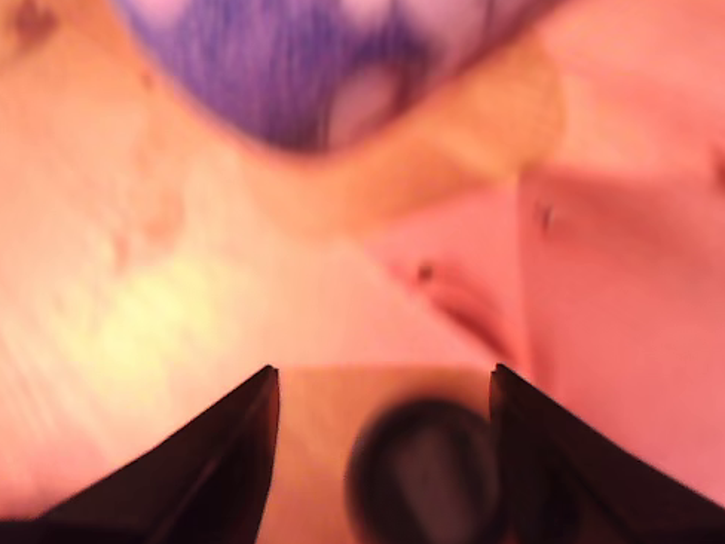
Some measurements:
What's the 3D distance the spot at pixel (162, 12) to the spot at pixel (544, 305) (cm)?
Around 12.9 centimeters, point to point.

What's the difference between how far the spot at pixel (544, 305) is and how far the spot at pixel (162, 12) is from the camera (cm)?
The spot at pixel (544, 305) sits 8.1 centimeters further back.

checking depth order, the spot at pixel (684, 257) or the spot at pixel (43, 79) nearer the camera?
The spot at pixel (684, 257), I think.

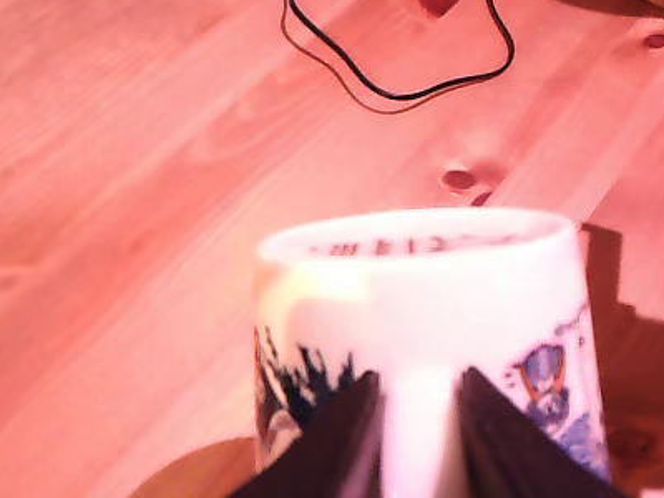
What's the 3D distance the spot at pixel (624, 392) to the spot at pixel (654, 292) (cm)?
Around 5.5 centimeters, point to point.

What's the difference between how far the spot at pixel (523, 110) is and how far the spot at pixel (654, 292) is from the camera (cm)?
The spot at pixel (523, 110) sits 5.3 centimeters further back.

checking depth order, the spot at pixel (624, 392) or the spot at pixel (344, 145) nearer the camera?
The spot at pixel (624, 392), I think.

